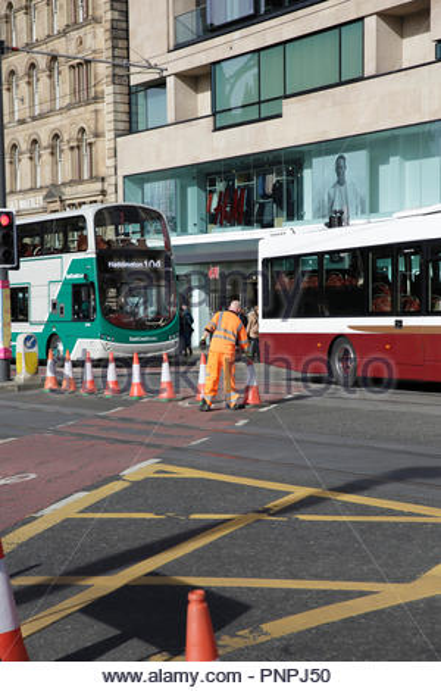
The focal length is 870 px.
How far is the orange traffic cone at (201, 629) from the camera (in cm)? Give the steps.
Endpoints: (201, 589), (201, 661)
Physical size ≈ 27.6 cm
Size in the image = 661 − 589 = 72 px
Depth = focal length × physical size ÷ size in the image = 870 × 27.6 ÷ 72 = 333.5 cm
